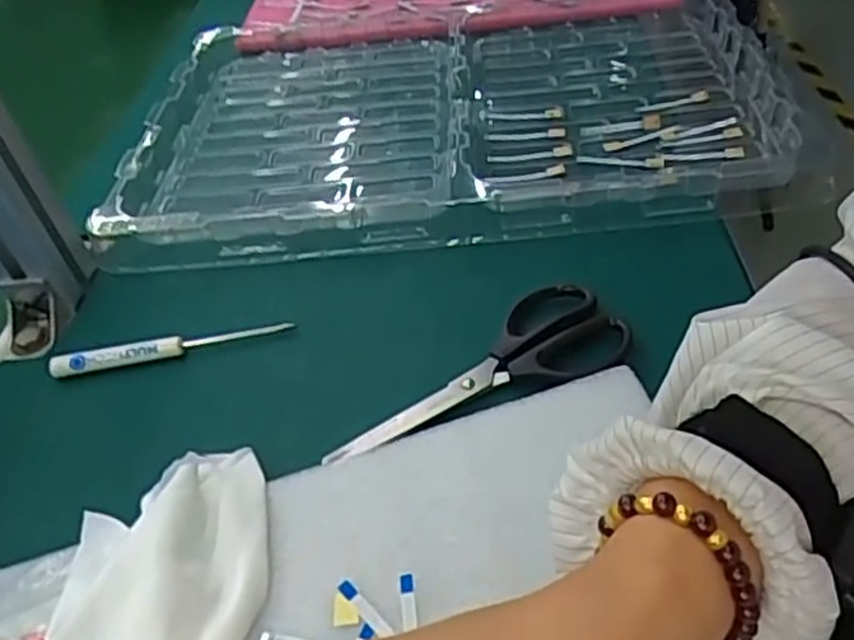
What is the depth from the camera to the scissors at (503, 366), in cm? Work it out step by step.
Edges: (322, 460), (627, 352)
Real size across the line of sight ≈ 16.8 cm
Size in the image = √((627 - 322)² + (460 - 352)²) = 324 px
Focal length ≈ 780 px
Depth = focal length × real size / size in the image = 780 × 16.8 / 324 = 40.4 cm
